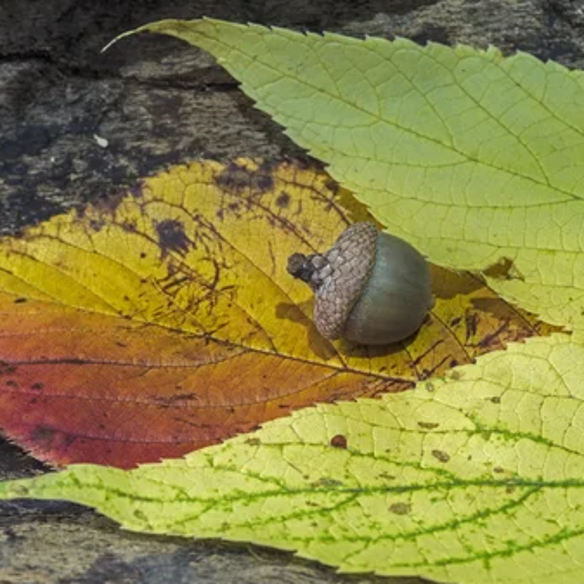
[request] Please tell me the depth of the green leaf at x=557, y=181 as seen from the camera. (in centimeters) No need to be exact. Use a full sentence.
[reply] The distance from the camera to the green leaf at x=557, y=181 is 22 centimeters.
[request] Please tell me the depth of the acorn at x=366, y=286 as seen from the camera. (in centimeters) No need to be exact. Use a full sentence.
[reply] The distance from the camera to the acorn at x=366, y=286 is 23 centimeters.
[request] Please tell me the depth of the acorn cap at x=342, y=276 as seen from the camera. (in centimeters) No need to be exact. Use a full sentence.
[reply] The distance from the camera to the acorn cap at x=342, y=276 is 23 centimeters.
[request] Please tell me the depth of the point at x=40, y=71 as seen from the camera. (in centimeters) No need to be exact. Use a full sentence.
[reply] The distance from the camera to the point at x=40, y=71 is 25 centimeters.
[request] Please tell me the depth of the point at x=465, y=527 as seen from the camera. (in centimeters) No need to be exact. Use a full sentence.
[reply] The distance from the camera to the point at x=465, y=527 is 20 centimeters.
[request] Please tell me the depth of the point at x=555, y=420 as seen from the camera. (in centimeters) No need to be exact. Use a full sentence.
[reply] The distance from the camera to the point at x=555, y=420 is 20 centimeters.
